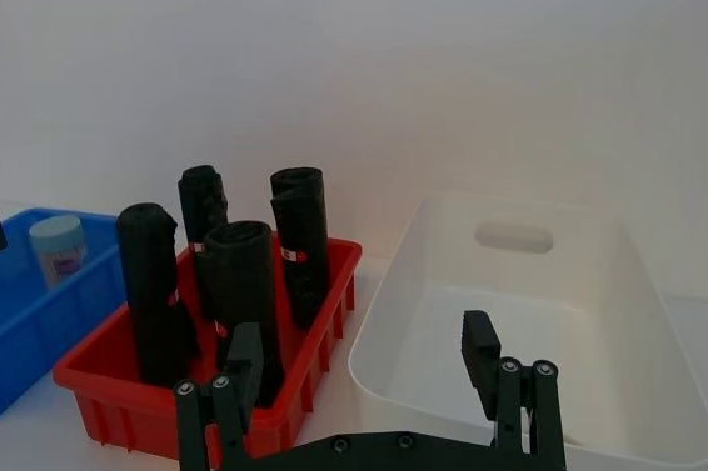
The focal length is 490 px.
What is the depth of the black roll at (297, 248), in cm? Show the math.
Physical size ≈ 4.1 cm
Opposite edges: (282, 250), (326, 246)
Size in pixels = √((326 - 282)² + (250 - 246)²) = 44 px
Depth = focal length × physical size / size in pixels = 490 × 4.1 / 44 = 45.7 cm
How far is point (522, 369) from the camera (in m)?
0.139
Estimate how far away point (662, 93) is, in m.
0.462
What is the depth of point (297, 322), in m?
0.485
